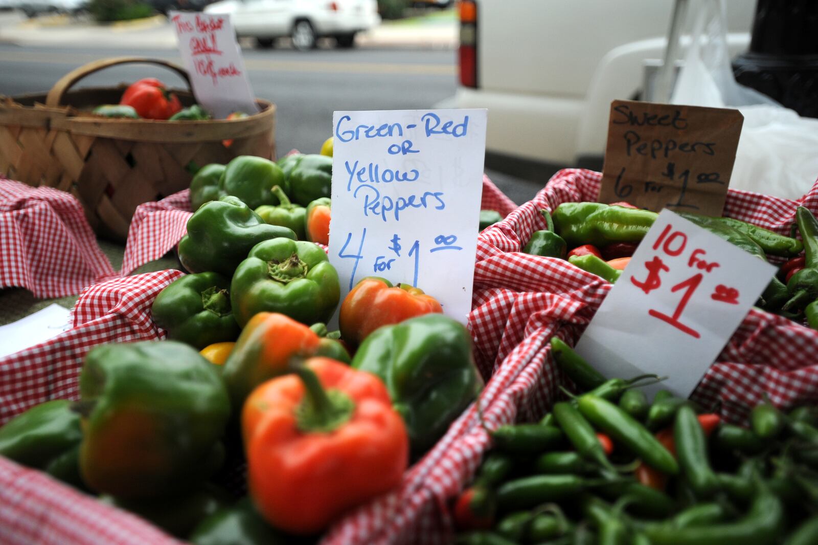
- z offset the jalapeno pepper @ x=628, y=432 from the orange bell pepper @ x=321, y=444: 74 millimetres
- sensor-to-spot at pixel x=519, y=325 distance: 626 millimetres
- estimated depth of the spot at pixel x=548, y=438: 503 millimetres
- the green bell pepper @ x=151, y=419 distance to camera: 444 millimetres
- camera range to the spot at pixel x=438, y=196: 642 millimetres
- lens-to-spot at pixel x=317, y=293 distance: 605 millimetres
